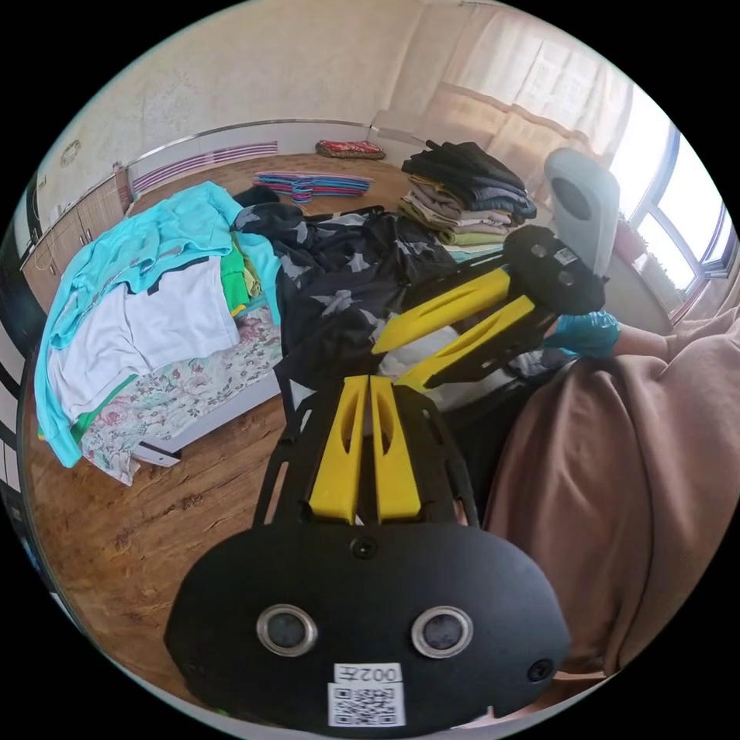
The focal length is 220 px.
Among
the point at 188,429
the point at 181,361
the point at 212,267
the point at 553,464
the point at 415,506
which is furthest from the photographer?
the point at 188,429

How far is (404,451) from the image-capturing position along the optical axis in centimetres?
7.7

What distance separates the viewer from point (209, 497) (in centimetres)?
62.8

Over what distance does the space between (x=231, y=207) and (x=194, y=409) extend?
1.832ft

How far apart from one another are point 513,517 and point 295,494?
0.600 ft

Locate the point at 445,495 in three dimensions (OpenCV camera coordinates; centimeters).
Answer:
(2.4, 4.0, 6.1)

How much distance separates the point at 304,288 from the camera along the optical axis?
345 mm

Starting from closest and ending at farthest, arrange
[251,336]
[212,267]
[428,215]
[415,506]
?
[415,506] < [212,267] < [251,336] < [428,215]

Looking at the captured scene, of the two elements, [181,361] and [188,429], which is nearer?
[181,361]

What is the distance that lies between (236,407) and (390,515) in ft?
2.580

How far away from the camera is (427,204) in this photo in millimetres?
679

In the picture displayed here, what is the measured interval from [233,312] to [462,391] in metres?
0.375

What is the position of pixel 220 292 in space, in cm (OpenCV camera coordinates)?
(-24.9, -13.0, 30.3)

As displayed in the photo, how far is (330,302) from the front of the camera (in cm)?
32.7

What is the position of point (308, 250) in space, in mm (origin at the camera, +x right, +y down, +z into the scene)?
(-135, -260, 428)

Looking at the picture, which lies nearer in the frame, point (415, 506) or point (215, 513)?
point (415, 506)

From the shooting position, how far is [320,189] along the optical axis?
2.320 feet

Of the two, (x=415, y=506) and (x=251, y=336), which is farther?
(x=251, y=336)

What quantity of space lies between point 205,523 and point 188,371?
66.2 centimetres

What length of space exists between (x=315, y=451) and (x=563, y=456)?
199 millimetres

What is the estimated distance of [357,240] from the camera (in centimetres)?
49.3

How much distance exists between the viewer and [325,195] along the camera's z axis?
742 mm

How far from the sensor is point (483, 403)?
0.218 metres
